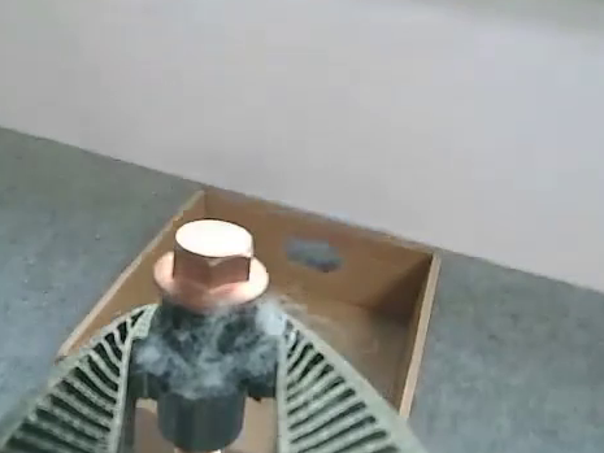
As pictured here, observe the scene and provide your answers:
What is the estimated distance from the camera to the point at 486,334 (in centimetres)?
46.1

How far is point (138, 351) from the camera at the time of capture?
0.361 ft

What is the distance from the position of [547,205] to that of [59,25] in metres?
0.474

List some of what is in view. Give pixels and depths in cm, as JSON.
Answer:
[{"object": "black sleeve", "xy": [200, 391], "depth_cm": 11.1}, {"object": "copper bolt", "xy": [211, 261], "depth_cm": 10.7}]

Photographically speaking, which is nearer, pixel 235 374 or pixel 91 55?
pixel 235 374

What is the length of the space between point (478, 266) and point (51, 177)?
0.418 metres

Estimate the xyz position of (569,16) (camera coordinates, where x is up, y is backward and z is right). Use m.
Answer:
(0.143, -0.412, 0.181)

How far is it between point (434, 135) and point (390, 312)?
5.86 inches

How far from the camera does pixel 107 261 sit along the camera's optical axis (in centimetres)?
48.3

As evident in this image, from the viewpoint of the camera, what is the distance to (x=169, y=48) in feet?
1.738

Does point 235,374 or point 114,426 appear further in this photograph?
point 235,374

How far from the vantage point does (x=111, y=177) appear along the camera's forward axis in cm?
59.0

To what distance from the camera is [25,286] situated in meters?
0.449

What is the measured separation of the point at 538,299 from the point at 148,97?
39.4 cm

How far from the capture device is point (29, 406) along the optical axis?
0.295ft

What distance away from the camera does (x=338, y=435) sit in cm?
9.0

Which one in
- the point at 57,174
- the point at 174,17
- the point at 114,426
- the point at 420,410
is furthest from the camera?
the point at 57,174

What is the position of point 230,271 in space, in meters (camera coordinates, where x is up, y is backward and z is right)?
(-0.009, -0.110, -0.013)
